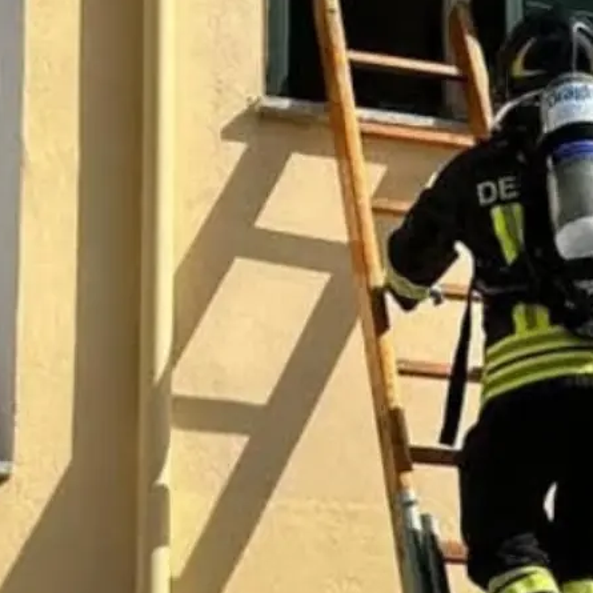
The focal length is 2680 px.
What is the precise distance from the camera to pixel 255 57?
7028mm

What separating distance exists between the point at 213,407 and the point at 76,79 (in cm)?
91

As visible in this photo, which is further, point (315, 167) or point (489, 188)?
point (315, 167)

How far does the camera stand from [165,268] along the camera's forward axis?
6660 mm

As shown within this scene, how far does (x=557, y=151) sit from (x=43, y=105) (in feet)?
5.32

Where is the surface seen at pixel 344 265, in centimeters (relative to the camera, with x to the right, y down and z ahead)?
(12, -8, 696)

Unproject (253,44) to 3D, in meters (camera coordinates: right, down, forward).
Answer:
(-0.11, -0.66, 7.04)

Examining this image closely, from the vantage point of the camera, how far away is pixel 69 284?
6.65 meters

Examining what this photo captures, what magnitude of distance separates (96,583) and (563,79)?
66.5 inches

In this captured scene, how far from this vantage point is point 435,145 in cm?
707

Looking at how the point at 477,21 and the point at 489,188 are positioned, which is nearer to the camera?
the point at 489,188

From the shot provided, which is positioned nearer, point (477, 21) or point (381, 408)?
point (381, 408)

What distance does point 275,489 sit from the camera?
6.70m

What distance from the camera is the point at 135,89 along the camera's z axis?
22.5 ft

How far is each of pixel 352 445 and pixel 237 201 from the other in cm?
69

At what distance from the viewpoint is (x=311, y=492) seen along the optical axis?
22.1 feet

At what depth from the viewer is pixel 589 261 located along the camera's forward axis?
18.3 feet

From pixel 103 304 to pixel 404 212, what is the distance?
31.5 inches

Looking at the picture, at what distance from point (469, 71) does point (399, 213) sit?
0.50m

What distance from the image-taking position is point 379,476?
681cm

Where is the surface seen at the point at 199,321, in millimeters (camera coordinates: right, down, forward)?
(-246, 64, 6763)
